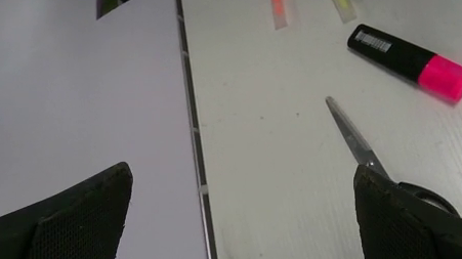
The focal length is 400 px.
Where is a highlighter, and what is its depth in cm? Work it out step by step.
Position in the image: (434, 73)
Edges: (403, 77), (417, 46)
Size in pixels = √((417 - 403)² + (77 - 46)²) = 34 px
Real size ≈ 2.6 cm
Distance = focal length × real size / size in pixels = 400 × 2.6 / 34 = 30.6 cm
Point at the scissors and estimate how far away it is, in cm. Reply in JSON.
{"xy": [362, 149], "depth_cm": 32.0}
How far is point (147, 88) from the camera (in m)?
0.45
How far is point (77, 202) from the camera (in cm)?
10.7
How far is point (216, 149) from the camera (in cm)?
38.5
